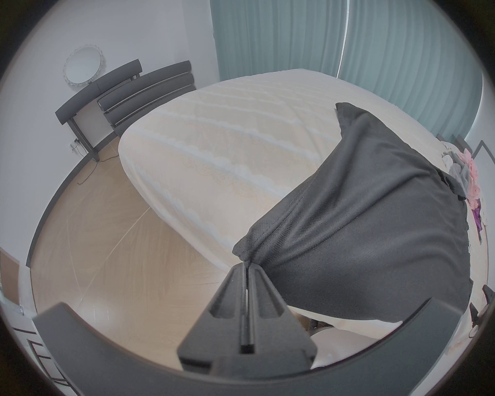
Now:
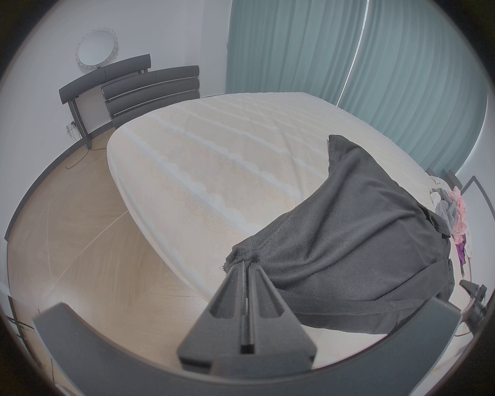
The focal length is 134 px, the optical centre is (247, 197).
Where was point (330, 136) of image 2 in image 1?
[337, 104]
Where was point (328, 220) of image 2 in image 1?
[350, 175]
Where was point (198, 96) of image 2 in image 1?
[195, 89]
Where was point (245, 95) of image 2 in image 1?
[244, 78]
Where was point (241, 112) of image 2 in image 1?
[246, 93]
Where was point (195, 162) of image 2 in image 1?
[213, 141]
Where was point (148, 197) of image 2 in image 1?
[173, 179]
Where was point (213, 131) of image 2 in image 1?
[223, 113]
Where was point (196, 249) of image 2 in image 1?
[230, 216]
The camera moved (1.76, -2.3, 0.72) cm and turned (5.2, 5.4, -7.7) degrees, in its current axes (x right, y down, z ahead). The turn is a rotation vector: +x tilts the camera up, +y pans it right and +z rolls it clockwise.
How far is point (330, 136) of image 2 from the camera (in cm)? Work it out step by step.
Match in image 1: (337, 104)
Lens distortion: too large to triangulate
Estimated depth ~ 27.8 cm
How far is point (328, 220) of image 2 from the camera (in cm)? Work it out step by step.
Match in image 1: (350, 175)
Lens distortion: too large to triangulate
Estimated depth ~ 13.7 cm
